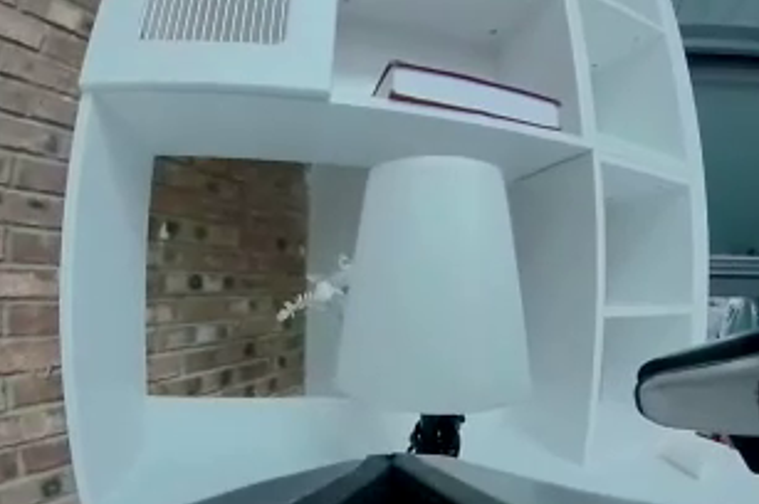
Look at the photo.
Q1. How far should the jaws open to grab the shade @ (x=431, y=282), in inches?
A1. Around 4.6 inches across.

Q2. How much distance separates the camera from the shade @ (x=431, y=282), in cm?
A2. 23.4 centimeters from the camera.

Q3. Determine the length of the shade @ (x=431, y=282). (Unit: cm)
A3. I'd say 16.9 centimeters.

